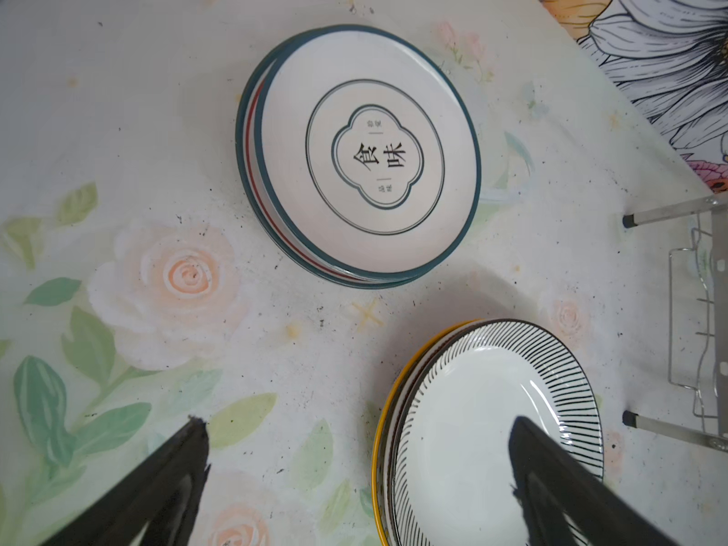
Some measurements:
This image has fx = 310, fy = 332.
the depth at point (x=272, y=314)? Use centimetres.
23.6 centimeters
From where this photo was taken, how far away is point (x=478, y=80)? Use centimetres.
33.1 centimeters
what depth is point (x=521, y=333) at
Use centimetres.
27.5 centimeters
Say the depth of point (x=359, y=234). Use centimetres.
22.6 centimeters
Let me know the depth of point (x=563, y=501). Use centimetres.
7.6 centimeters
What's the depth to point (x=416, y=522)? Use centimetres.
26.4 centimeters
What's the depth of point (x=439, y=227) in this frame? Use centimetres.
24.7 centimeters
